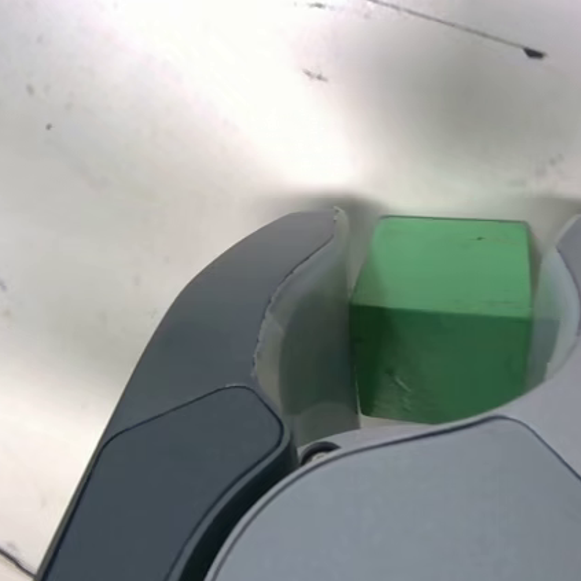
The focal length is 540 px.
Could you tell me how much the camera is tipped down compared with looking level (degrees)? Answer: 48
